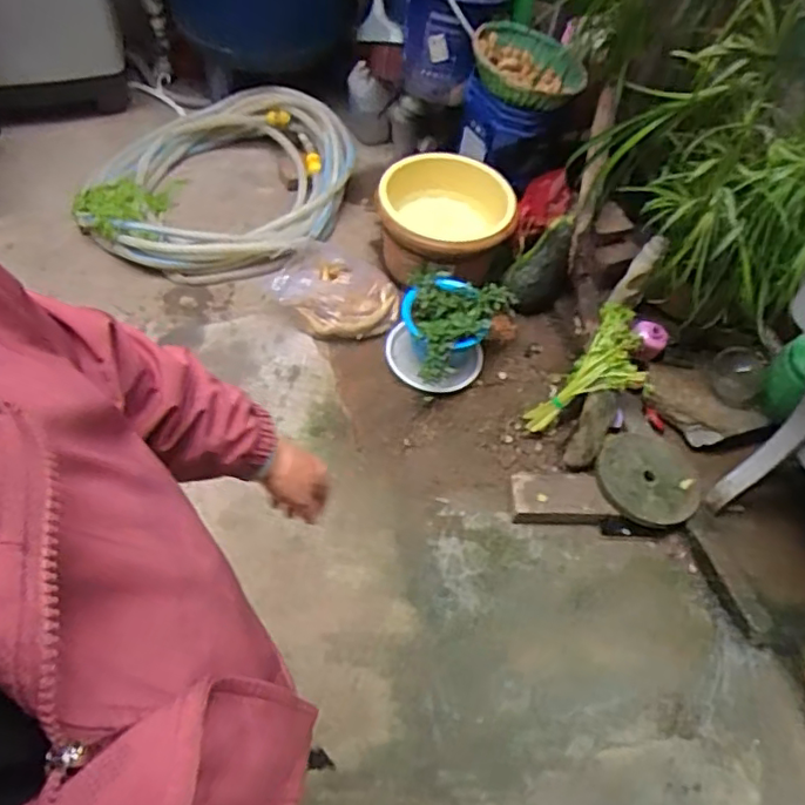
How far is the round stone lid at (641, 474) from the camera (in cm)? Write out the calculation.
Edge pixels: (596, 480), (699, 480)
Physical size ≈ 23.8 cm
Size in the image = 699 − 596 = 103 px
Focal length ≈ 660 px
Depth = focal length × physical size / size in the image = 660 × 23.8 / 103 = 152.5 cm
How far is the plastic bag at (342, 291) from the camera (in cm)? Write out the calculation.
Edge pixels: (269, 291), (398, 292)
Physical size ≈ 34.7 cm
Size in the image = √((398 − 269)² + (292 − 291)²) = 129 px
Depth = focal length × physical size / size in the image = 660 × 34.7 / 129 = 177.5 cm
